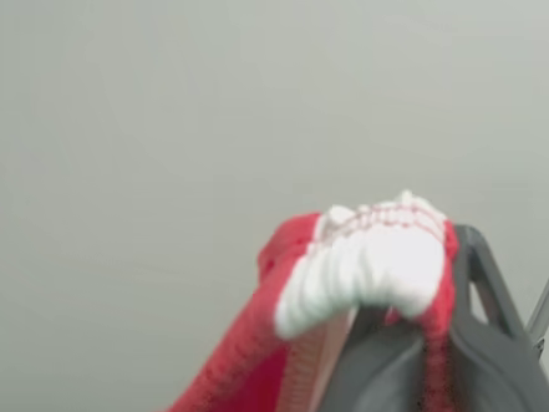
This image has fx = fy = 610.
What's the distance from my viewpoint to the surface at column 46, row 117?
526 mm
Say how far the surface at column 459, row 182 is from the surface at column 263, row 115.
327 mm
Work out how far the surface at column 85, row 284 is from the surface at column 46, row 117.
159 mm
